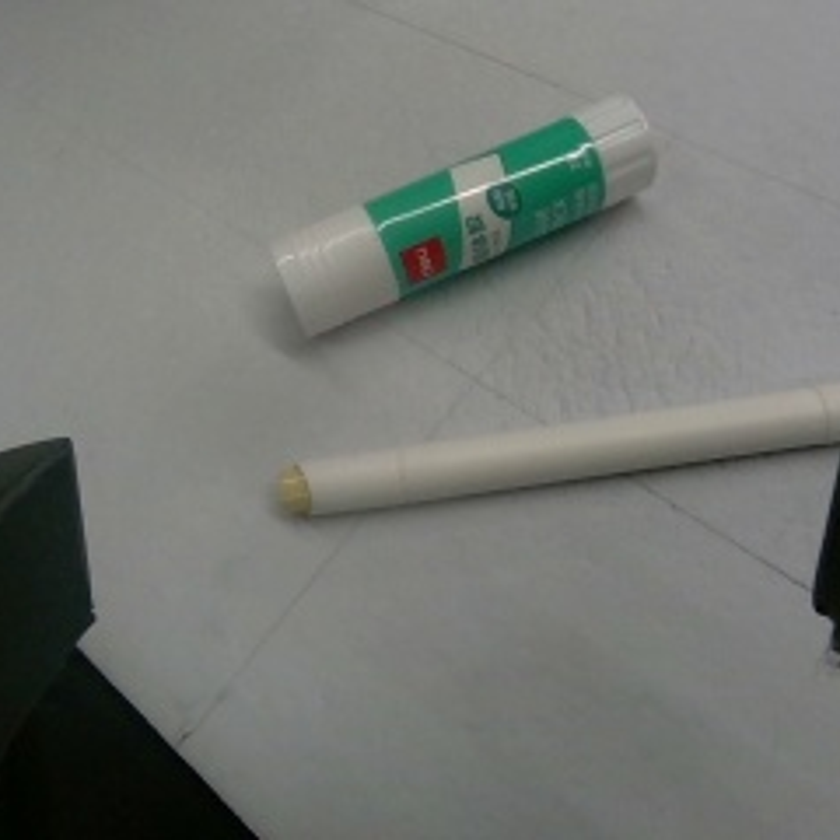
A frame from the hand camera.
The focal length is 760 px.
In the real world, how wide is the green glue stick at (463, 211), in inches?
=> ~1.0 inches.
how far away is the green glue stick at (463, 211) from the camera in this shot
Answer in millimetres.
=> ~183 millimetres.
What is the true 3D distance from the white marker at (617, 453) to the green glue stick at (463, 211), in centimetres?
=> ~6.8 centimetres.
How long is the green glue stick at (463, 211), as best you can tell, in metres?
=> ~0.095 metres.
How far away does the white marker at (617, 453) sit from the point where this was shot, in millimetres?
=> ~168 millimetres.
